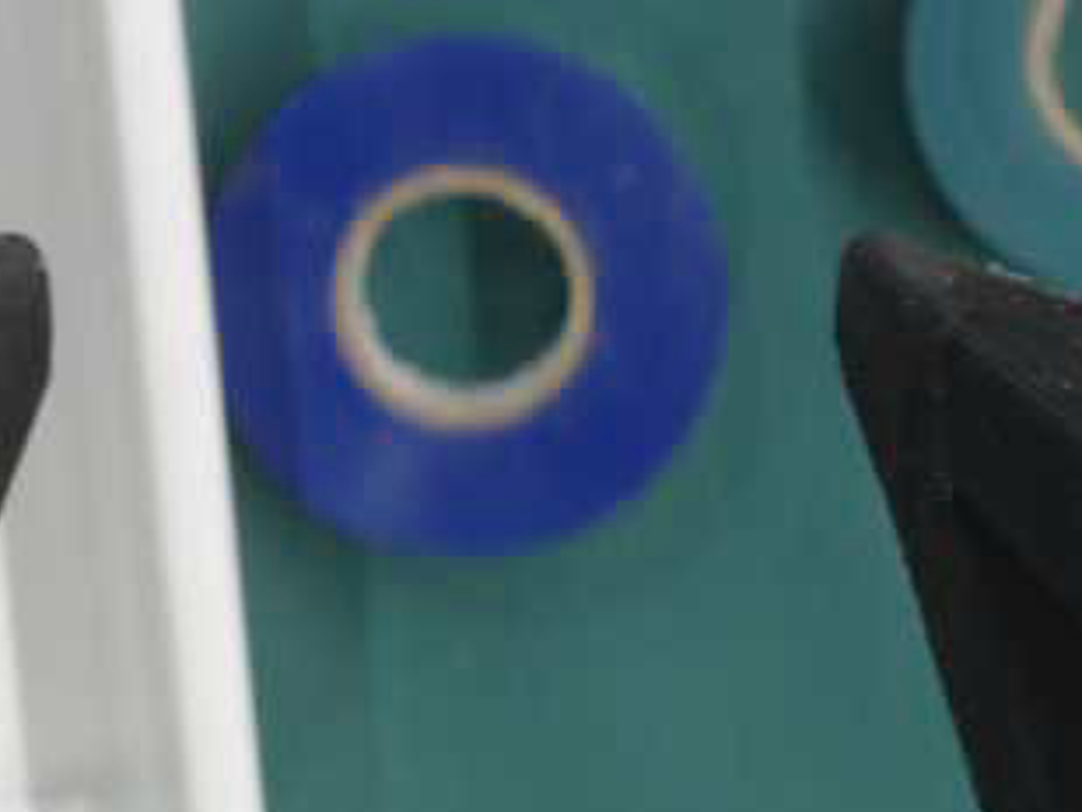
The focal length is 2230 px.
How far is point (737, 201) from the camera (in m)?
0.332
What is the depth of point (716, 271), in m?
0.315
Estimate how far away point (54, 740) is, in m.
0.341
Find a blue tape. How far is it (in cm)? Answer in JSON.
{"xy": [523, 113], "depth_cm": 31.5}
